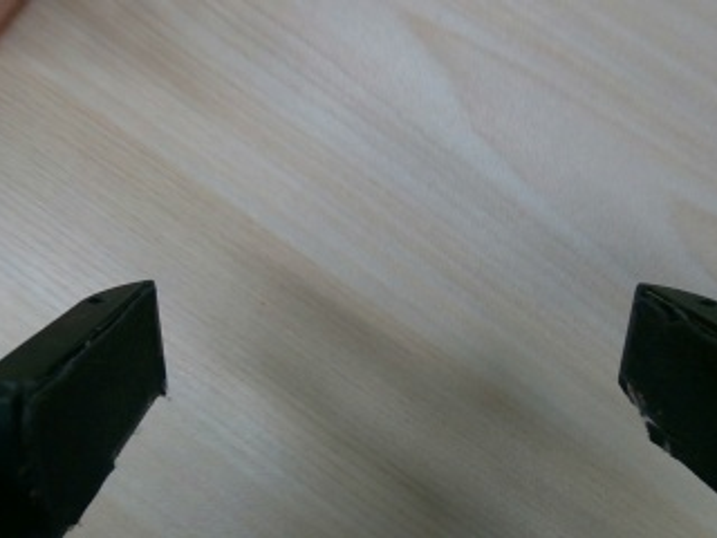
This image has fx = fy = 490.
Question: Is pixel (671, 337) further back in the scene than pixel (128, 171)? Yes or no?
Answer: no

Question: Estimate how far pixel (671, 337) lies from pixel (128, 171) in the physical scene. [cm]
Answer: Around 13.0 cm, point to point.

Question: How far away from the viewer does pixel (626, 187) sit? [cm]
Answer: Roughly 12.9 cm from the viewpoint.

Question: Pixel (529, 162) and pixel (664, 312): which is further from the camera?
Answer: I'd go with pixel (529, 162).

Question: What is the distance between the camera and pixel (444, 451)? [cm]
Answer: 12.6 cm.

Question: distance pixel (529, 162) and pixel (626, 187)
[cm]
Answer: I get 2.6 cm.

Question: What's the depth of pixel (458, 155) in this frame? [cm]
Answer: About 13.0 cm.

